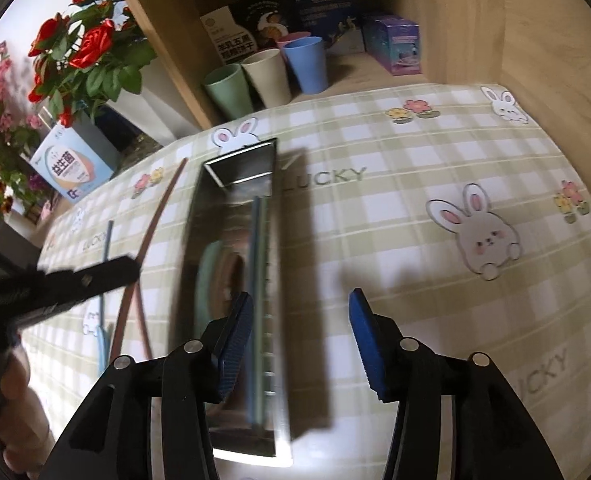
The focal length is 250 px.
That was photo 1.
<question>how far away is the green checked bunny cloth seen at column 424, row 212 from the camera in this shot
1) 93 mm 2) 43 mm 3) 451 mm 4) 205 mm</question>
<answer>4)</answer>
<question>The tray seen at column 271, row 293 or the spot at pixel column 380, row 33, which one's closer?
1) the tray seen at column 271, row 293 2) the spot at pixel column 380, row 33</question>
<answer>1)</answer>
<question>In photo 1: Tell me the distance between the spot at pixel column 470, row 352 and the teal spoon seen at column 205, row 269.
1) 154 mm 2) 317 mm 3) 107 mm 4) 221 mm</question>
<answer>4)</answer>
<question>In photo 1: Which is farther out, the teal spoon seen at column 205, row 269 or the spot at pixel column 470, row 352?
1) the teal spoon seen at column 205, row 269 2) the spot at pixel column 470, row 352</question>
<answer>1)</answer>
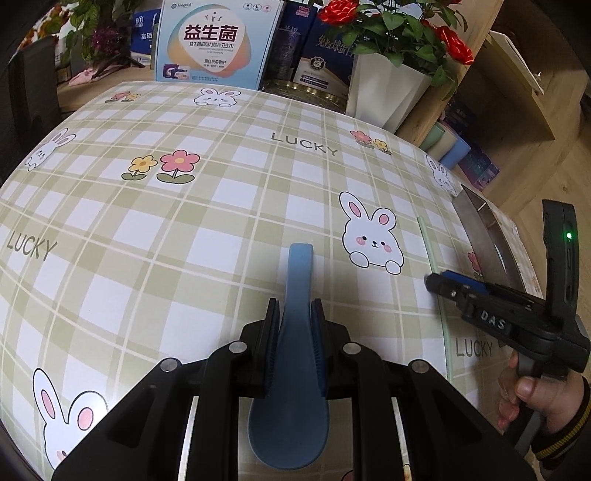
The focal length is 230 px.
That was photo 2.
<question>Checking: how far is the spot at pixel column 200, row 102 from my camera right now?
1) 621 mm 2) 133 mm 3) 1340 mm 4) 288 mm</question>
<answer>4)</answer>
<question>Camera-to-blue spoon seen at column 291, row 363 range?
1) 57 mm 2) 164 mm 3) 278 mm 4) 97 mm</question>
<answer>4)</answer>
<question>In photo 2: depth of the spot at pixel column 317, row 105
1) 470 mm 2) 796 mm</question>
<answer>1)</answer>
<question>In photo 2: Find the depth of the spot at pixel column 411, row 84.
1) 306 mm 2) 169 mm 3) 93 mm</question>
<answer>1)</answer>
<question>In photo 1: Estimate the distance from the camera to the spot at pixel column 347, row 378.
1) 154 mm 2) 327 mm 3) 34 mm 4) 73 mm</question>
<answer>1)</answer>
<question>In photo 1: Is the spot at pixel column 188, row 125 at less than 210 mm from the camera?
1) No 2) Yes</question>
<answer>1)</answer>
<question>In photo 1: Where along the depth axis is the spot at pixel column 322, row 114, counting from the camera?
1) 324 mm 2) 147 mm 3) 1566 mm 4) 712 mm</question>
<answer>1)</answer>
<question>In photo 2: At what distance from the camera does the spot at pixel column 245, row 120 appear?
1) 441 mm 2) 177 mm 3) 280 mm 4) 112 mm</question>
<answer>3)</answer>
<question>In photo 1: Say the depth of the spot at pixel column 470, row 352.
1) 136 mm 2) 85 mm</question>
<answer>1)</answer>
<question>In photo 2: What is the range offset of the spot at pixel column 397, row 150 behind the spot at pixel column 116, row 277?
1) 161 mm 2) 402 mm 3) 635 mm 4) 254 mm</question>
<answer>4)</answer>
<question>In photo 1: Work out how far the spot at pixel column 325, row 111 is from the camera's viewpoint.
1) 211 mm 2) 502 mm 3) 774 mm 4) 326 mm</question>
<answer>4)</answer>
